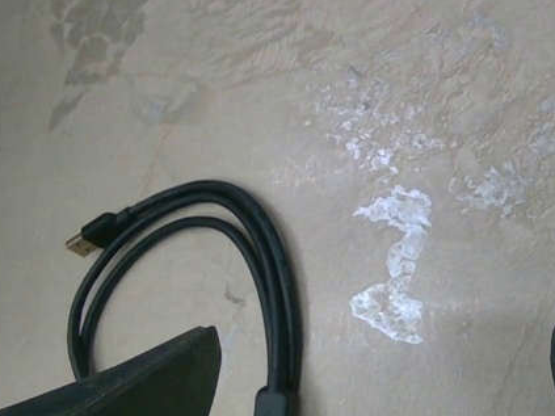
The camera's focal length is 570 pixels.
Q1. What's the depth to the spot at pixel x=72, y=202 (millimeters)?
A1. 345 mm

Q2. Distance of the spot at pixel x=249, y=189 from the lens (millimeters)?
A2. 269 mm

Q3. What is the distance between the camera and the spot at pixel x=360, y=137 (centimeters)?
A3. 23.7 cm

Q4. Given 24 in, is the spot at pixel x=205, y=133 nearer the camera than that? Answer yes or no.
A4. yes

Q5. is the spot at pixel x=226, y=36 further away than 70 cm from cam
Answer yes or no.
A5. no

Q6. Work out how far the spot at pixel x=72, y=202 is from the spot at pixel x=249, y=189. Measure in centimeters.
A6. 12.6 cm

